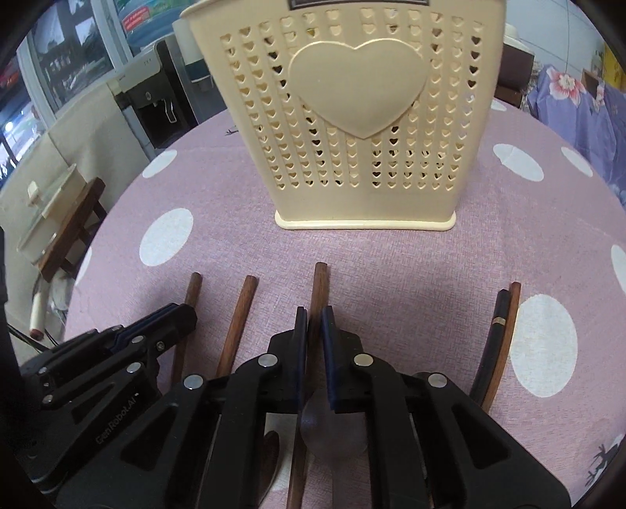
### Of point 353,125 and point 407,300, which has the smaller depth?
Of point 407,300 and point 353,125, the one nearer the lens is point 353,125.

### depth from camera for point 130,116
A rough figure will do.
In camera coordinates, point 130,116 has a depth of 25 inches.

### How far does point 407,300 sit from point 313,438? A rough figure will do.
The 3D distance between point 313,438 and point 407,300 comes to 4 inches.

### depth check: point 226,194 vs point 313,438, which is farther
Between point 226,194 and point 313,438, the greater distance from the camera belongs to point 226,194.

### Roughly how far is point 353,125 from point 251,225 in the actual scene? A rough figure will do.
The segment joining point 353,125 and point 251,225 has a length of 4 inches.

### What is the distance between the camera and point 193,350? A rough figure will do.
Seen from the camera, point 193,350 lies at a depth of 5 inches.

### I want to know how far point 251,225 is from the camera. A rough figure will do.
The camera is separated from point 251,225 by 7 inches.

